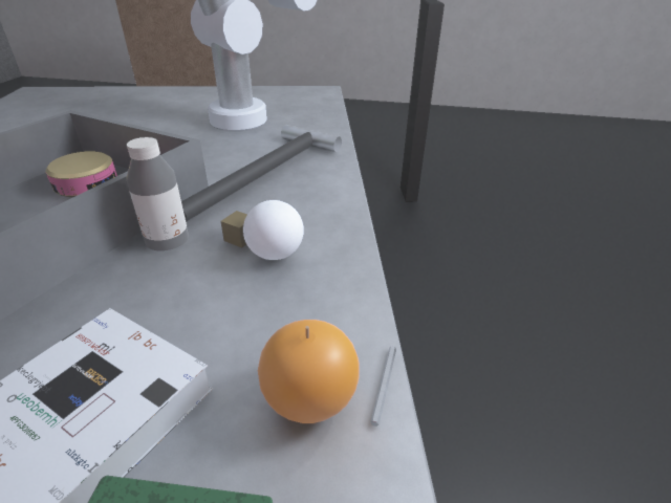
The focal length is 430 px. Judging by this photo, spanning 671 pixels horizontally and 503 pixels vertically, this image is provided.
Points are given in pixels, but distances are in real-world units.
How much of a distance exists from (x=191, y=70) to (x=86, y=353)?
1.870 meters

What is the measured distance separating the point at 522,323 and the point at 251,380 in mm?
1288

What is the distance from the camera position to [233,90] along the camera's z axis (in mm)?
798

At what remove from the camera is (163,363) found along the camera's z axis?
0.338 m

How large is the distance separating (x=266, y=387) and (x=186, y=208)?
12.50 inches

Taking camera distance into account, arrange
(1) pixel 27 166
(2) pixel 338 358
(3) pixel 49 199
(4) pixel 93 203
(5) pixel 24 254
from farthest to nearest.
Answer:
(1) pixel 27 166 > (3) pixel 49 199 > (4) pixel 93 203 > (5) pixel 24 254 > (2) pixel 338 358

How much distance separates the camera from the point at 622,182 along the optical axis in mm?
2284

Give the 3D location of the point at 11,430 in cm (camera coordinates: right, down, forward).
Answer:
(-21.8, 12.0, 29.1)

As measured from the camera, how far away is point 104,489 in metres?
0.251

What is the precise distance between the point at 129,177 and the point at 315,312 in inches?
9.68

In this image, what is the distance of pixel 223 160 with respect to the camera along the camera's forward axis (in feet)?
2.343

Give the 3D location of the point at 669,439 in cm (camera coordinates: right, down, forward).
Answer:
(85.4, 48.1, 111.0)

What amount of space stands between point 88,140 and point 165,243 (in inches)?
12.39

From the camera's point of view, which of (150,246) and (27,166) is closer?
(150,246)

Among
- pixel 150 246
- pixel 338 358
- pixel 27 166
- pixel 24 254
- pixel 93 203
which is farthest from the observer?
pixel 27 166

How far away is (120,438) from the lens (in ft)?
0.943

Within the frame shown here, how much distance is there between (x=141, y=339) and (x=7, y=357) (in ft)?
0.421

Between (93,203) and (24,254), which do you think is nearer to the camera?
(24,254)

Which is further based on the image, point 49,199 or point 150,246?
point 49,199

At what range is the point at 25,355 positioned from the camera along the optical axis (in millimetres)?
380

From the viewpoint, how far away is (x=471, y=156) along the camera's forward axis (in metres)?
2.538

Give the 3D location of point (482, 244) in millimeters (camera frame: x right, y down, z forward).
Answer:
(614, -28, 1809)

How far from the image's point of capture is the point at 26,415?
0.300 metres
